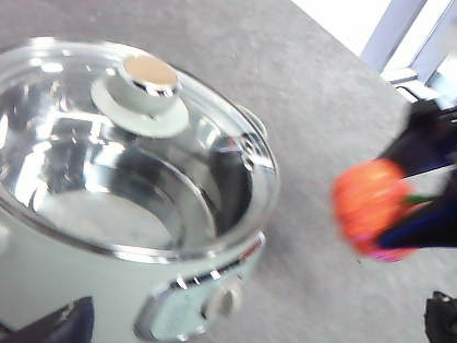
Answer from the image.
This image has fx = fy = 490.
Straight-line distance, gripper fingertips to the pot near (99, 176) (mm)?
Looks like 395 mm.
What is the distance that the fingertips are from the lid (mm)?
About 373 mm from the lid.
